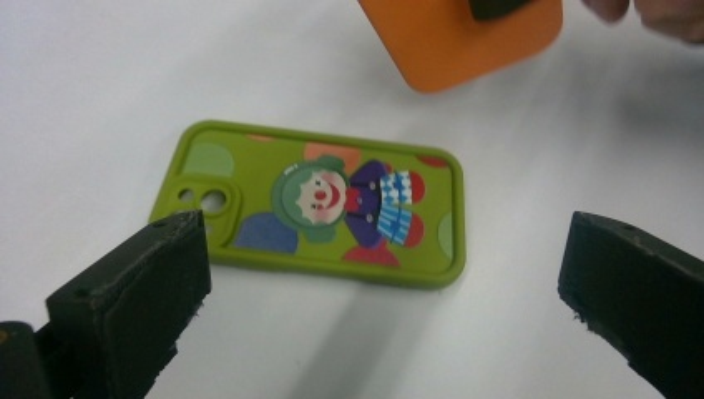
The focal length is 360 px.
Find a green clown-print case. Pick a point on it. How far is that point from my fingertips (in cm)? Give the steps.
Where the fingertips would meet: pixel (382, 223), depth ≈ 11.4 cm
Green clown-print case: pixel (324, 203), depth ≈ 17.9 cm
Ahead = object depth - fingertip depth = 17.9 - 11.4 = 6.5 cm
Right of the fingertips ≈ -2.3 cm
Down from the fingertips ≈ -0.5 cm
Distance = √(ahead² + right² + down²) = √(6.5² + (-2.3)² + (-0.5)²) = 6.9 cm
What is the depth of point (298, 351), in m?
0.160
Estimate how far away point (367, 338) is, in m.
0.164
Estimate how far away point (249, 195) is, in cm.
17.9
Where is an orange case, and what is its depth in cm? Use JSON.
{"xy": [445, 47], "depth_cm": 16.9}
